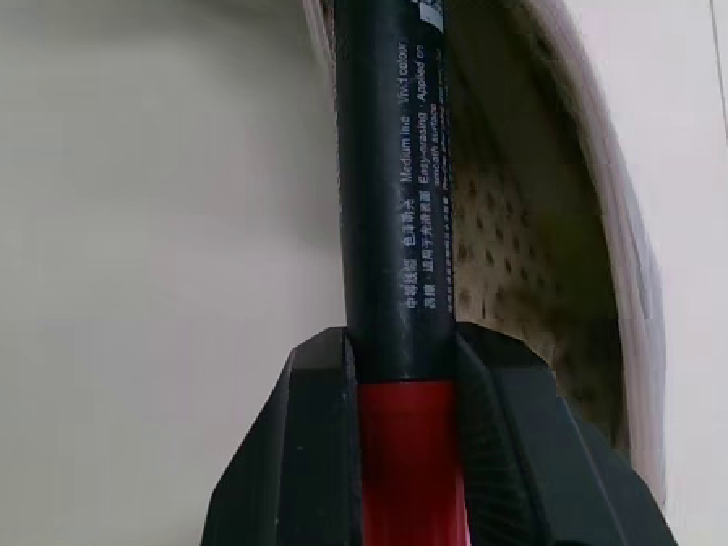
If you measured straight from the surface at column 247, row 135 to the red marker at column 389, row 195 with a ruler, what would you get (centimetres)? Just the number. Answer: 6.9
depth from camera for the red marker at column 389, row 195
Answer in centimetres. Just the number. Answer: 9.2
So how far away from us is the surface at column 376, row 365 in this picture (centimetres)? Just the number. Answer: 9.0
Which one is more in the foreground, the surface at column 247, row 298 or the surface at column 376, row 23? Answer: surface at column 376, row 23
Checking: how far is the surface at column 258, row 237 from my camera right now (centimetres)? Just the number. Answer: 14.9
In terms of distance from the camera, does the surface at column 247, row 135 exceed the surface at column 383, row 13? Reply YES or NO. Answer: YES
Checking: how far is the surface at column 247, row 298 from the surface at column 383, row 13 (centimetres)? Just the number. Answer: 7.4
